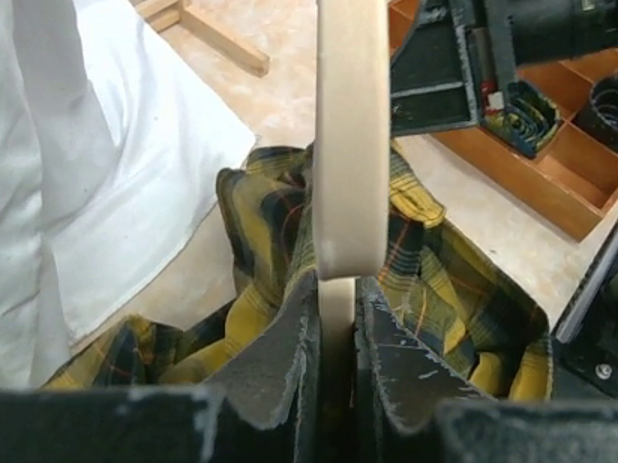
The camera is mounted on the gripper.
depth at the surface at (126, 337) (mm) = 380
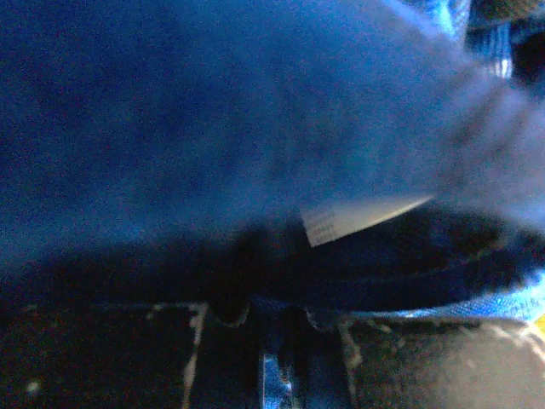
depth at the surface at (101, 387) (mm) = 29
